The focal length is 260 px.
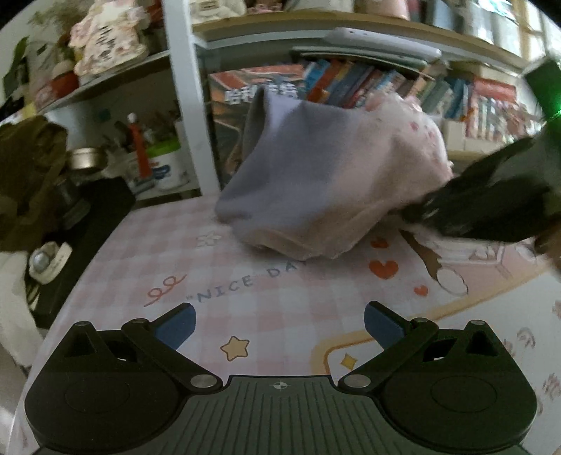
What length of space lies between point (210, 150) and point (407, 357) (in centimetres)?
45.2

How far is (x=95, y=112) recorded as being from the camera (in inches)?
23.23

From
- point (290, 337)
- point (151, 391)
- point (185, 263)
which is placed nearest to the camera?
point (151, 391)

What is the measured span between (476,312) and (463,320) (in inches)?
0.81

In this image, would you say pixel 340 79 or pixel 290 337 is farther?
pixel 340 79

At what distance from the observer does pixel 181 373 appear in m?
0.062

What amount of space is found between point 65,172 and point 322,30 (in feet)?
1.942

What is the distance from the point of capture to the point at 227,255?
12.75 inches

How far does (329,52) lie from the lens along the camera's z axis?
39.8 cm

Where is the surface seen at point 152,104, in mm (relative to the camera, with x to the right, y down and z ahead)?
(-359, -384, 596)

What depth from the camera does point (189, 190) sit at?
21.25 inches

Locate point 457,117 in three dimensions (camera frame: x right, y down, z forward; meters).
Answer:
(0.428, -0.302, 0.480)

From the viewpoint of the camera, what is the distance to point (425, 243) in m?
0.298

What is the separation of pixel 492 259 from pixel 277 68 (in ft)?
1.438

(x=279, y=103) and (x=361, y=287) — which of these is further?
(x=279, y=103)

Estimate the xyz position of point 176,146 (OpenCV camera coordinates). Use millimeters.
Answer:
(-222, -201, 498)

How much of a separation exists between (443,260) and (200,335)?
0.279m

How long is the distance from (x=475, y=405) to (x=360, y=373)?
0.033 meters

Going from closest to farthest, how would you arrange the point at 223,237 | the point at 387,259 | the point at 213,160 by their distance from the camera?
the point at 387,259 → the point at 223,237 → the point at 213,160

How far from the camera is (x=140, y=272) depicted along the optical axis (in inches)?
12.34

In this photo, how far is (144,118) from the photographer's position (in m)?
0.590

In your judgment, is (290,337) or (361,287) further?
(361,287)

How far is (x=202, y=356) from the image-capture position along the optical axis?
207mm
